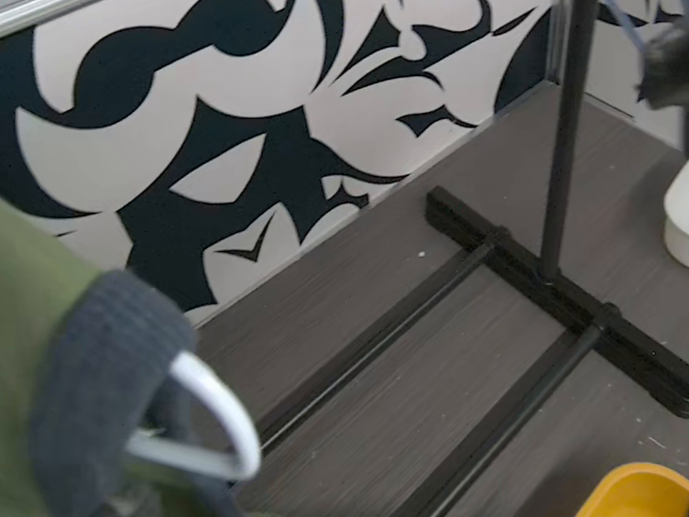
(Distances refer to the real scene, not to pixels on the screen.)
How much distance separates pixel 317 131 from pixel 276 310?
0.684ft

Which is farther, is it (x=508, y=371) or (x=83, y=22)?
(x=508, y=371)

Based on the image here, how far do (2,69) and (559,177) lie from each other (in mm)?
491

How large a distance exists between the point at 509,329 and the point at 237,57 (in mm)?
408

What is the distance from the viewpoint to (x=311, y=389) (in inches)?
26.52

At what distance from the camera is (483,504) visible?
594mm

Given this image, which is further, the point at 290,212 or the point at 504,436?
the point at 290,212

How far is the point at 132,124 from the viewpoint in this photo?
60.3 cm

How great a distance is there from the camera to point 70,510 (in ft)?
0.626

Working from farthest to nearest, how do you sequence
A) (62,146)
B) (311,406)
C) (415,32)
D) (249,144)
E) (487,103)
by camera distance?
1. (487,103)
2. (415,32)
3. (249,144)
4. (311,406)
5. (62,146)

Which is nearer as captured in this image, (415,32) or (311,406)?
(311,406)

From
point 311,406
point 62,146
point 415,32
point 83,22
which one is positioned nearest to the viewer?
point 83,22

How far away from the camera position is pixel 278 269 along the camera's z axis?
0.820 metres

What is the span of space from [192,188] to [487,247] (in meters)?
0.344

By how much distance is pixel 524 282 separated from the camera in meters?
0.711

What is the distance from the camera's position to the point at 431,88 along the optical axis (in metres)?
0.836

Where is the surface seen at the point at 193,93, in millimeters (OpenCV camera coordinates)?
(-148, -158, 625)

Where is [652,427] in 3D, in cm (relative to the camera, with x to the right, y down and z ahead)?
(31.0, 15.5, 60.7)

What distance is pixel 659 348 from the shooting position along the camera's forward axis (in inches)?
24.14

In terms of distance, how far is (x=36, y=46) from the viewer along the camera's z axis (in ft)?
1.684

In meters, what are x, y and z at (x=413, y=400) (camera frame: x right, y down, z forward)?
(0.078, 0.135, 0.667)

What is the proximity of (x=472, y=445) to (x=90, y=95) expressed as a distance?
1.554ft

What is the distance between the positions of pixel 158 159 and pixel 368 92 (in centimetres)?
27.5
